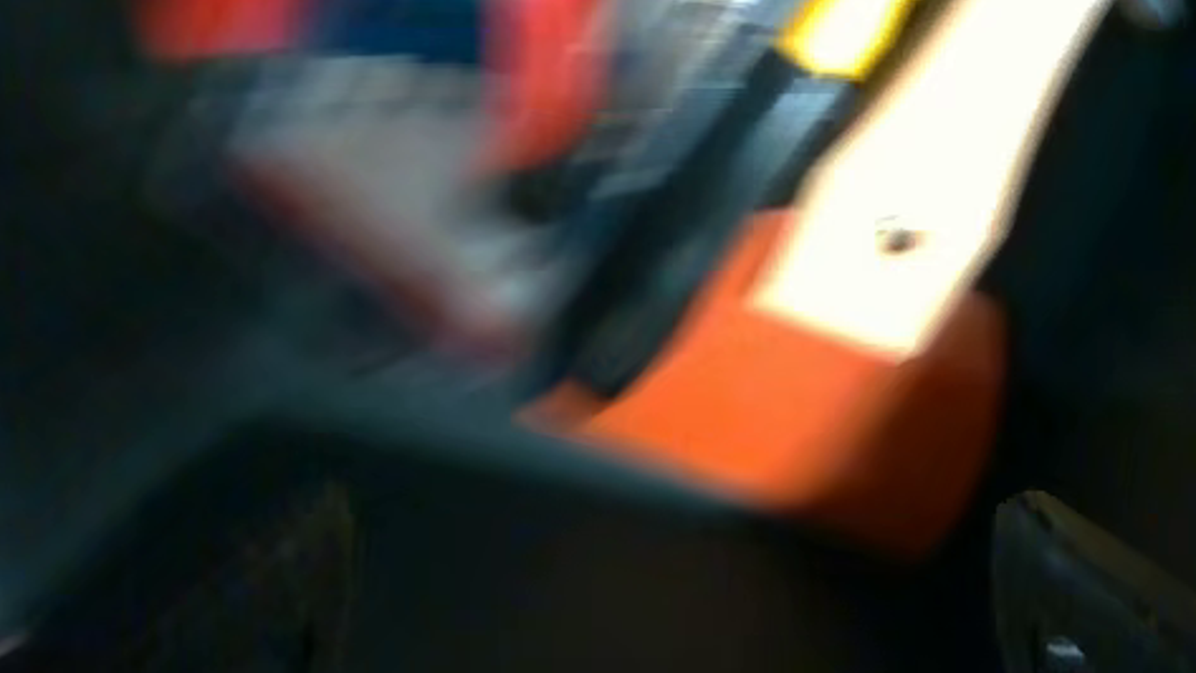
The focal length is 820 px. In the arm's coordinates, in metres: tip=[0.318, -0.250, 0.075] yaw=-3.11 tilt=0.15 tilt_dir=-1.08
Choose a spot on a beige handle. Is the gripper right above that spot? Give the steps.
Beige handle: at (921, 168)
Spot straight below the gripper: (700, 286)
Gap right in the picture ≈ 0.038 m
Gap up in the picture ≈ 0.031 m
Picture right, in the arm's axes = (cos(yaw), sin(yaw)) = (cos(-3.11), sin(-3.11)) = (-1.000, -0.032)
Picture up, in the arm's axes = (-sin(yaw), cos(yaw)) = (0.032, -1.000)
Move = gap right × picture right + gap up × picture up = 0.038 × (-1.000, -0.032) + 0.031 × (0.032, -1.000) = (-0.037, -0.032) m
New position = tip + move = (0.318, -0.250) + (-0.037, -0.032) = (0.281, -0.282) m
Length of the move = √((-0.037)² + (-0.032)²) = 0.049 m
Lined up (within 0.02 m)? 0.049 ≥ 0.02, so no
